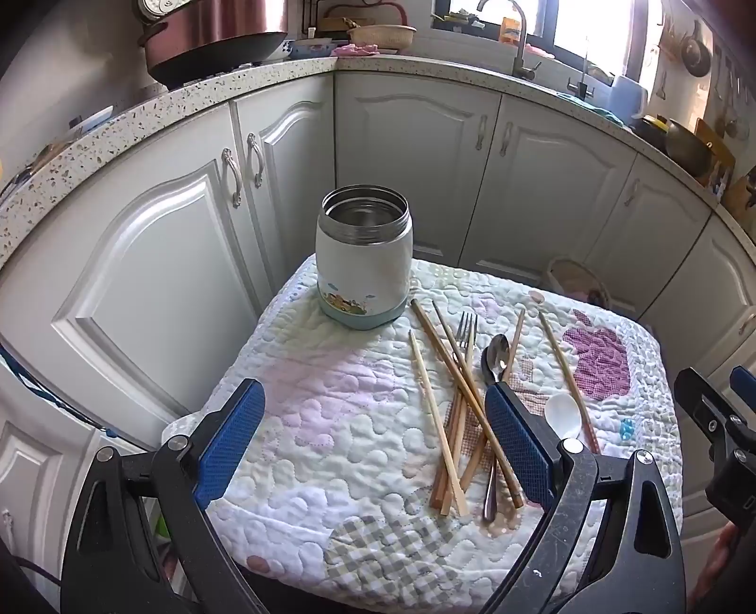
wondering how long the white insulated jar is
Approximately 6in.

What's the grasp width for the white insulated jar?
Approximately 4in.

How long would a straight line from the white insulated jar at (363,239) to the quilted cloth at (324,508) be?
9in

